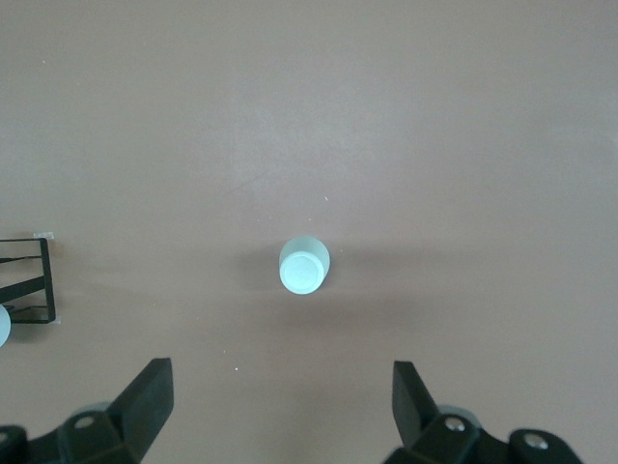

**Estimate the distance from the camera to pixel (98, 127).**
It's 543mm away.

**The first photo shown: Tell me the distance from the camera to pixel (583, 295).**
Looks like 554mm.

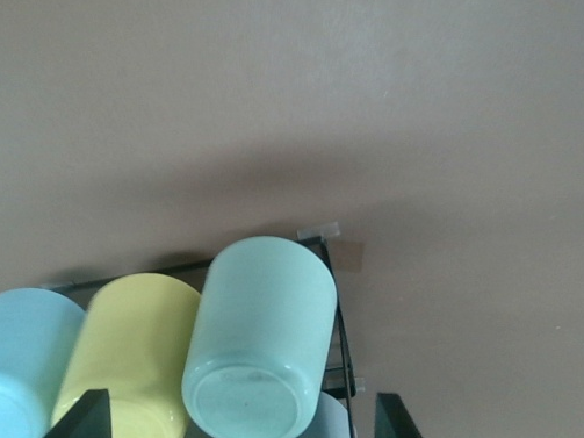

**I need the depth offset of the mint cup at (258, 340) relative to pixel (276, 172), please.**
-136mm, approximately.

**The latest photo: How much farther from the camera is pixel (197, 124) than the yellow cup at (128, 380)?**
Approximately 127mm.

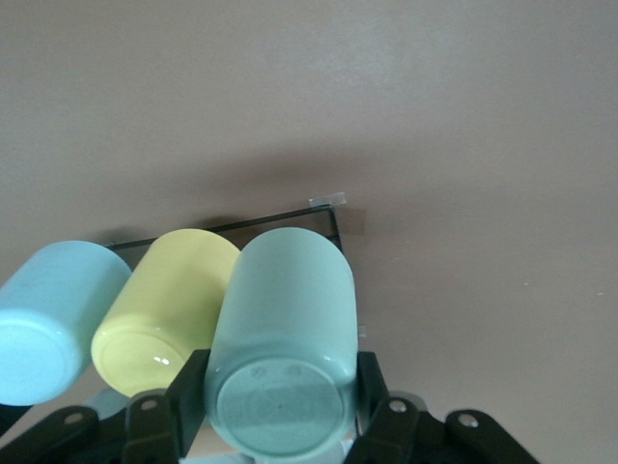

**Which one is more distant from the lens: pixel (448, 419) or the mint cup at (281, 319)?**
It's the mint cup at (281, 319).

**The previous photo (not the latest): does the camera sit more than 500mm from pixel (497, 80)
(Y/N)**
N

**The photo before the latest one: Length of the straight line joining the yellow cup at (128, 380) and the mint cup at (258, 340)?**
Estimated: 59mm.

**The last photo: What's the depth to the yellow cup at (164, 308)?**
About 184mm.

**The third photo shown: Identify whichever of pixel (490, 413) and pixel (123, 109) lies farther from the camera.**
Pixel (490, 413) sits farther back.

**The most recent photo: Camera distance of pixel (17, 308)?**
It's roughly 190mm from the lens.

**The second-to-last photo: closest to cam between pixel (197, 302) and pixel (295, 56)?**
Pretty sure it's pixel (197, 302).

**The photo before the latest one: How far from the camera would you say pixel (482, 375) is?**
Its depth is about 356mm.

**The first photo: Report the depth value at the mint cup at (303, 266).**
About 474mm from the camera.

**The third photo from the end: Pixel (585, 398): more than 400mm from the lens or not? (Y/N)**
Y

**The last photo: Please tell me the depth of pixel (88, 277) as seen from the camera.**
222mm from the camera.

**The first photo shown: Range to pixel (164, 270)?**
It's 567mm away.

